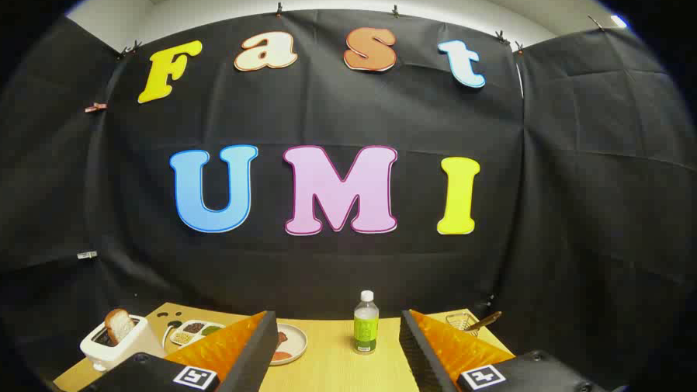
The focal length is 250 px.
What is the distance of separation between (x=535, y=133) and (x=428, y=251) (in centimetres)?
73.3

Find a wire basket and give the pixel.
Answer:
[462,322]

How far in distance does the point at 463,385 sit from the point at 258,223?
814 millimetres

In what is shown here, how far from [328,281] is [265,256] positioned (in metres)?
0.236

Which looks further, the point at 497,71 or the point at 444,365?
the point at 497,71

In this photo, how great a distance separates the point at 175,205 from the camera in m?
0.779

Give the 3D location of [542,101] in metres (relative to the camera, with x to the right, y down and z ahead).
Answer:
(0.828, -0.490, 0.778)

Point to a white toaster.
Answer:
(112,345)

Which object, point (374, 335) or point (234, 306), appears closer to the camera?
point (374, 335)

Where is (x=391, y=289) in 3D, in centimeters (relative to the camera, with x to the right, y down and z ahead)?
(15.4, 37.4, 83.2)

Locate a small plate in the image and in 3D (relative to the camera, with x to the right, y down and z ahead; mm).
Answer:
[292, 344], at (-159, 474, 588)

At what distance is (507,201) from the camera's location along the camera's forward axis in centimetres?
88.1

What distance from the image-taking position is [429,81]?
0.863m

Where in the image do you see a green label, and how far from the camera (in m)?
(366, 323), 0.535 m

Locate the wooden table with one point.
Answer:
[334, 384]

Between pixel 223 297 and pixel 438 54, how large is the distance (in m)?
1.399

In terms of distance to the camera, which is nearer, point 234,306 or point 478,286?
point 234,306

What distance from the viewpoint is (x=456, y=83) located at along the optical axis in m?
0.872

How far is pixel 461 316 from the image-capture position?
656mm

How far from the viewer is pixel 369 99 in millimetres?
839

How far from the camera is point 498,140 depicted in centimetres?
87.9

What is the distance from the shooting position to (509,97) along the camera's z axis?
34.89 inches
